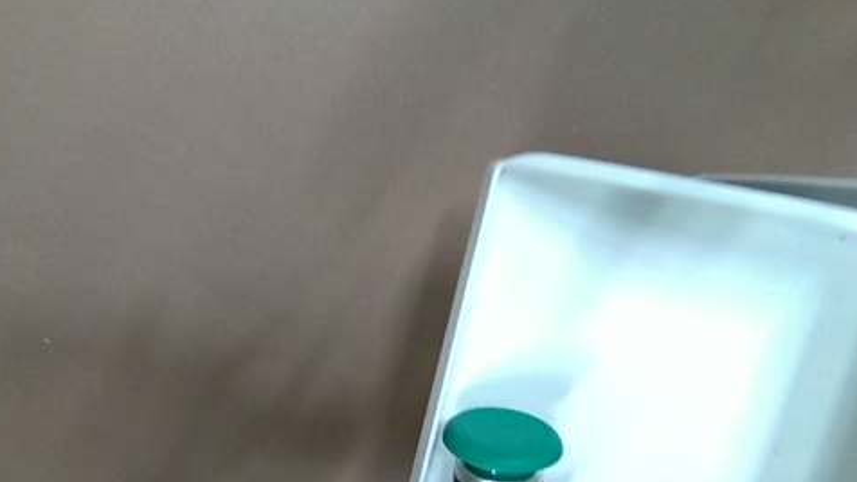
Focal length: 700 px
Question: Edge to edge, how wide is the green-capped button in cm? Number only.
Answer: 3.8

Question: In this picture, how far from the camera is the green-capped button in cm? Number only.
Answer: 22.4

